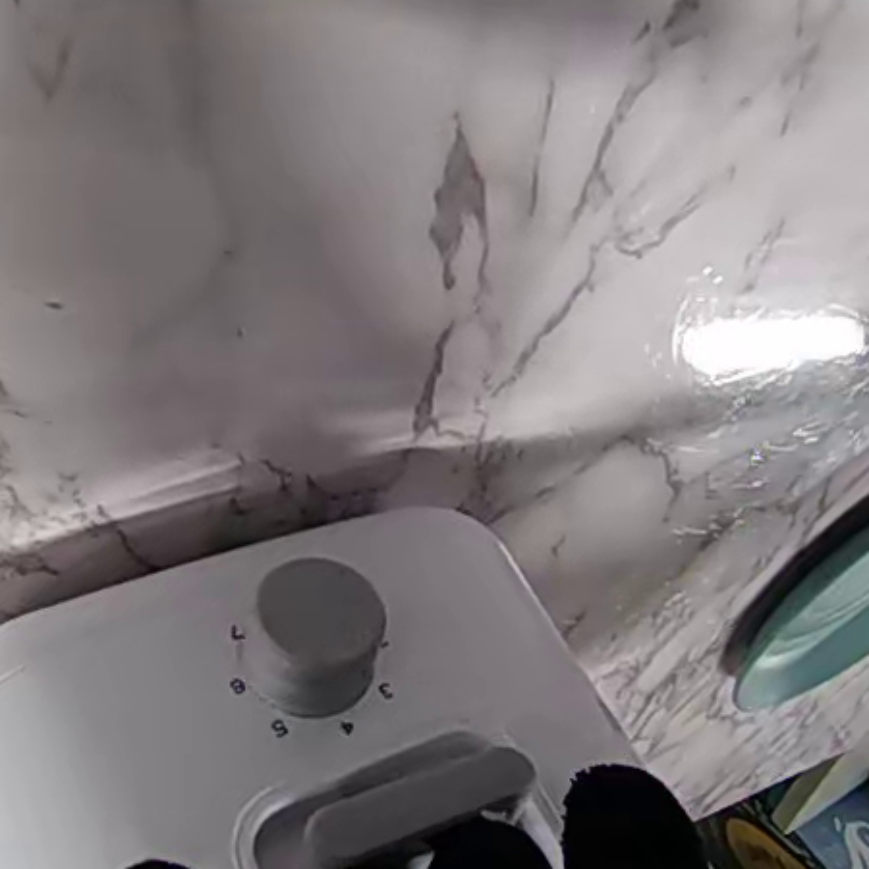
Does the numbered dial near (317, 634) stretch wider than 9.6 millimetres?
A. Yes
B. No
A
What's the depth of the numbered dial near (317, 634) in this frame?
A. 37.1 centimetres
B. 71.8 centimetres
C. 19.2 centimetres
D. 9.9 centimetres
C
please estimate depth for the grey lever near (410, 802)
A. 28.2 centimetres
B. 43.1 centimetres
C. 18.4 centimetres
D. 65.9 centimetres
C
